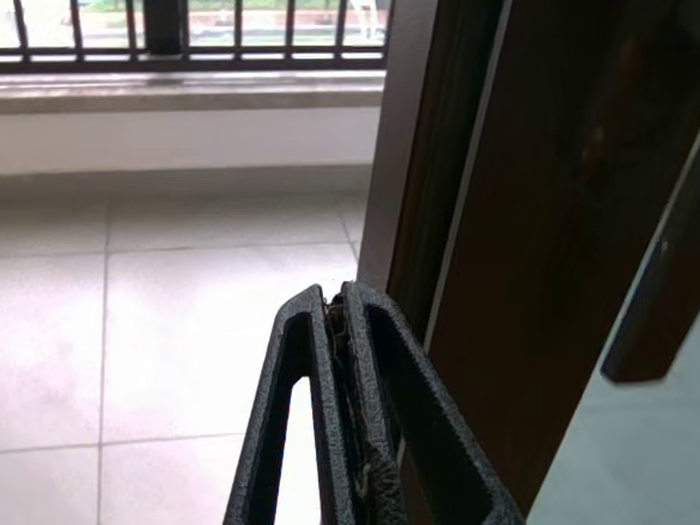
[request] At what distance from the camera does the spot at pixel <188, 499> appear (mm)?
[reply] 1283 mm.
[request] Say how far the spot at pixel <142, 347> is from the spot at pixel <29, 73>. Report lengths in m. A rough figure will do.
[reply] 0.80 m.
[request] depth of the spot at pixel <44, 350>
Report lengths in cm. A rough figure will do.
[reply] 150 cm.
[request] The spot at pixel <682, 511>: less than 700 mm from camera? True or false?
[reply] False.
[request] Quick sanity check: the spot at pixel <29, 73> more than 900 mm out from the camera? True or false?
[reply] True.
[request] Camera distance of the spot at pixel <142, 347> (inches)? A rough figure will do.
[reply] 61 in.
